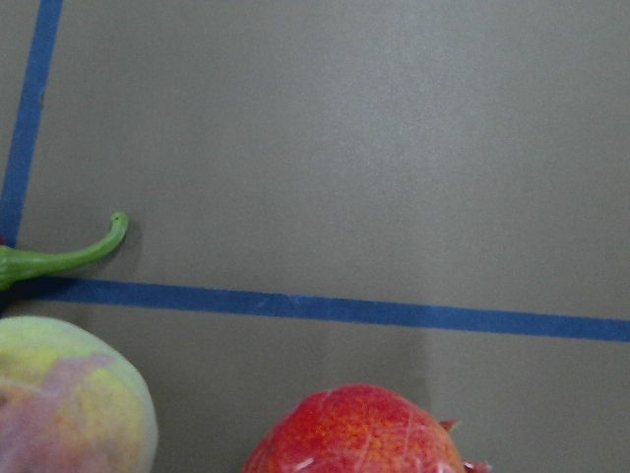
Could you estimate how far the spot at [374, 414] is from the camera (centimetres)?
14.0 cm
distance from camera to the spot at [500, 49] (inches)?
9.2 in
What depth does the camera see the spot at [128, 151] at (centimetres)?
20.4 cm
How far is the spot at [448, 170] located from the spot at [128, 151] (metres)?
0.148 m
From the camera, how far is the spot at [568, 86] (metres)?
0.234 m
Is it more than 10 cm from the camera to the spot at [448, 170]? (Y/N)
Y
